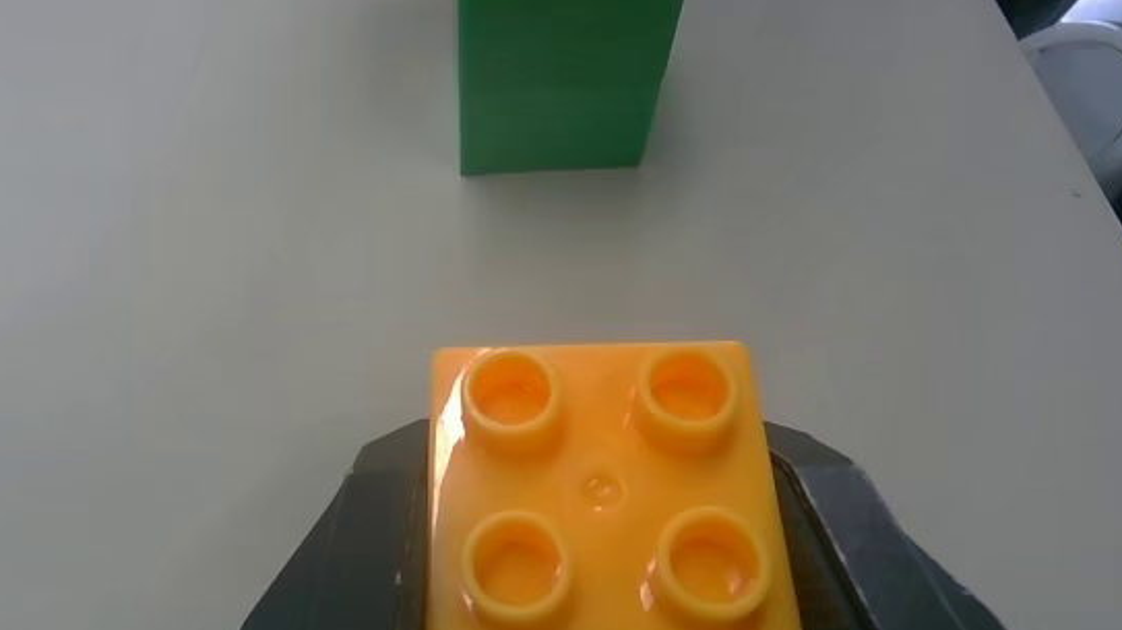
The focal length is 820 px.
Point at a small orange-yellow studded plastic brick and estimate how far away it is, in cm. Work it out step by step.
Position in the image: (612, 585)
Edges: (430, 537), (779, 530)
Size in the image = sqrt((779 - 430)^2 + (537 - 530)^2) = 349 px
Actual size: about 3.2 cm
Distance from the camera = focal length * actual size / size in the image = 820 * 3.2 / 349 = 7.5 cm
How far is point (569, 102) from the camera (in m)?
0.12
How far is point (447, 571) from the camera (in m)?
0.07
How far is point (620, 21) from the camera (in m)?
0.11
